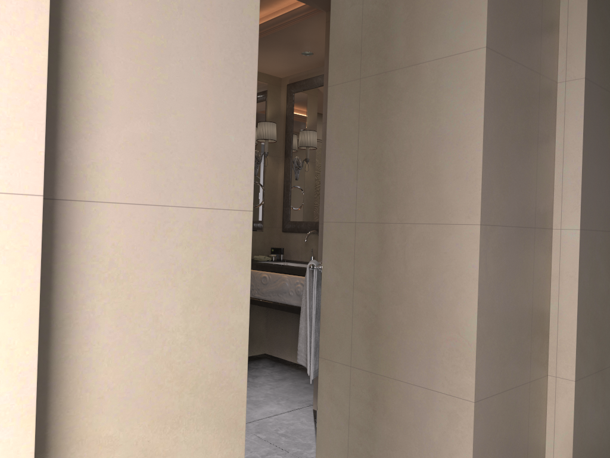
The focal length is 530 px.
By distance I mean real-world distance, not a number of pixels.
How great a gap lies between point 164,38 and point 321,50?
3176 millimetres

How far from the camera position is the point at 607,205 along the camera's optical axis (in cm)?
241

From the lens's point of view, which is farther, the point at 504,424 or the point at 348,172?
the point at 348,172

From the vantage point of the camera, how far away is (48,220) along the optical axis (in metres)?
0.91

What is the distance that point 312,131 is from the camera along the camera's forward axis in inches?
175

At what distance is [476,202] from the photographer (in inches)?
74.6

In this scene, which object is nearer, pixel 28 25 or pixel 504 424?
pixel 28 25

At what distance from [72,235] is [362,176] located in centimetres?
153

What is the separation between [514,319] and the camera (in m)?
2.07

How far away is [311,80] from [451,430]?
10.6 ft

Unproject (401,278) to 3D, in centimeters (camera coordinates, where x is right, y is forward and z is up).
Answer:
(39, 213, -20)

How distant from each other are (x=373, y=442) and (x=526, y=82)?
1.59m

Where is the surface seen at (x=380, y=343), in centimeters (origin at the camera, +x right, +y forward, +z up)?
(31, 220, -48)

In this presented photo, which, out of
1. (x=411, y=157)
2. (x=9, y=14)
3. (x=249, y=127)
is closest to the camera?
(x=9, y=14)

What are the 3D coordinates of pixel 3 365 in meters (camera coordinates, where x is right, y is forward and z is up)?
(-0.44, 0.77, -0.20)

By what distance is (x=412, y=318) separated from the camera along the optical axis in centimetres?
209

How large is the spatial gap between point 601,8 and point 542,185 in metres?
0.85

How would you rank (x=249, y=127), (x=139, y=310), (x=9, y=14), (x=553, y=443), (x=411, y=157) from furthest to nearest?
(x=553, y=443) → (x=411, y=157) → (x=249, y=127) → (x=139, y=310) → (x=9, y=14)

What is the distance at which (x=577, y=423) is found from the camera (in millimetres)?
2234

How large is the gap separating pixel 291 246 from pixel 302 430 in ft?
6.43

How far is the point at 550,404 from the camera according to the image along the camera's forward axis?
2276 millimetres

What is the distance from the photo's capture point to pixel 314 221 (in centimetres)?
441
